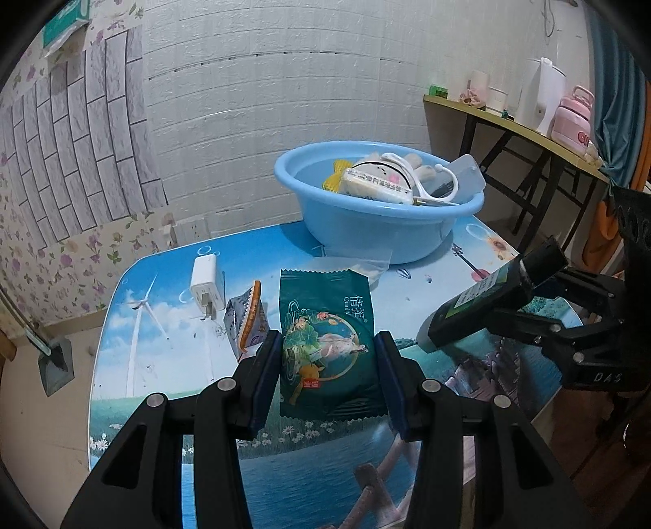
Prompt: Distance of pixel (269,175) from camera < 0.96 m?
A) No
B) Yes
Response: B) Yes

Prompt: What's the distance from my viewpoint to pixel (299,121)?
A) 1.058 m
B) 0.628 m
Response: B) 0.628 m

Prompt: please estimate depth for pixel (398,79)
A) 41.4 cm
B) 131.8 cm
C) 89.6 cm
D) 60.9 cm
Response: D) 60.9 cm

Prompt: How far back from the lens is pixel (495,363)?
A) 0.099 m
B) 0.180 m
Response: B) 0.180 m

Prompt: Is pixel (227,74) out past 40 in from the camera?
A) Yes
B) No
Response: B) No

